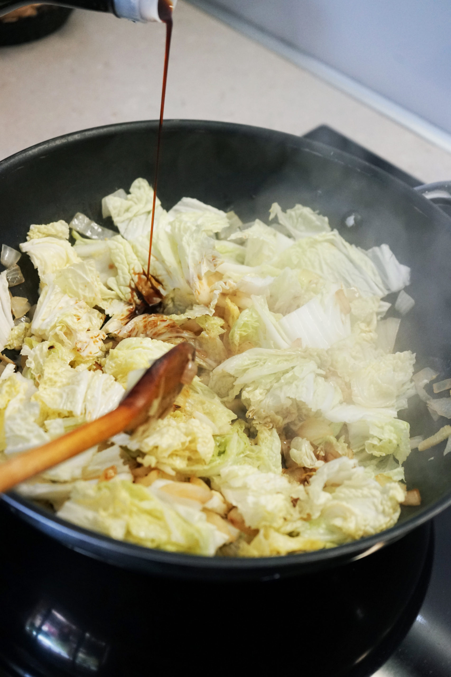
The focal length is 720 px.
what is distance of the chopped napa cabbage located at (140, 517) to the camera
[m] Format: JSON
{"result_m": 0.344}

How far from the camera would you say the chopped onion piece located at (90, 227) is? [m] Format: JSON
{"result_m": 0.519}

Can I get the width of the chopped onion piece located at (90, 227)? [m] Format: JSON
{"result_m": 0.013}

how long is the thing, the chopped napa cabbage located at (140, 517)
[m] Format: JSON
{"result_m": 0.076}

